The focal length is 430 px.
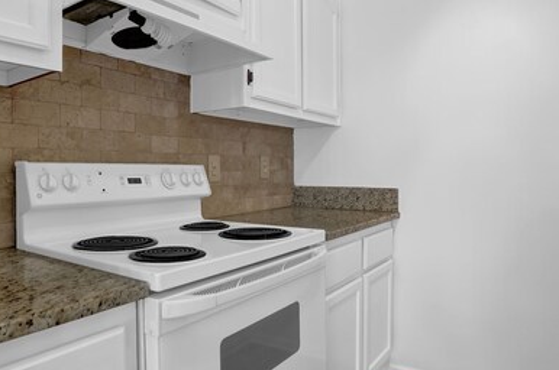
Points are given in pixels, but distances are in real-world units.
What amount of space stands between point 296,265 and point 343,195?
4.12ft

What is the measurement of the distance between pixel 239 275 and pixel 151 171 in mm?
735

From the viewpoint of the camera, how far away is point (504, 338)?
217cm

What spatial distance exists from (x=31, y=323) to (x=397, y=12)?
233 cm

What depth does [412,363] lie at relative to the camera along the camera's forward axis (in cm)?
240

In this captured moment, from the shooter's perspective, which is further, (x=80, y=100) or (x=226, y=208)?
(x=226, y=208)

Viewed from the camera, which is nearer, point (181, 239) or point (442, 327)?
point (181, 239)

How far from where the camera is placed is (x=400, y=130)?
7.92ft

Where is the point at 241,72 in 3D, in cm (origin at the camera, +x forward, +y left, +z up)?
(185, 17, 48)

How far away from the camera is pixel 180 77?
6.33ft

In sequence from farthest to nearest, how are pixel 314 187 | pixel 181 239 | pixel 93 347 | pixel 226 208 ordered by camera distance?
pixel 314 187, pixel 226 208, pixel 181 239, pixel 93 347

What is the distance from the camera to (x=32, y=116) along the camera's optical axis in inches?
53.8

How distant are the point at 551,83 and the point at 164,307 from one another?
1.98 m

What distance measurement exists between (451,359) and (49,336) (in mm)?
2109

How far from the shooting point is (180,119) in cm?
194

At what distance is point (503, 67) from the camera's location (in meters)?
2.14

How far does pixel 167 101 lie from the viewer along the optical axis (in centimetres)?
187

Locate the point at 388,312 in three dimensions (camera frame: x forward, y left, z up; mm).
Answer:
(2375, -580, -688)

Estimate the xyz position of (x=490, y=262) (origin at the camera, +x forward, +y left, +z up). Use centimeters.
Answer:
(220, -103, -38)

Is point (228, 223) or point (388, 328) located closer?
point (228, 223)

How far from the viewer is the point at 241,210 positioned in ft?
7.59

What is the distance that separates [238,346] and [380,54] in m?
1.87

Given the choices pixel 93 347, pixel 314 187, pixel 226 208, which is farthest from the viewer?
pixel 314 187
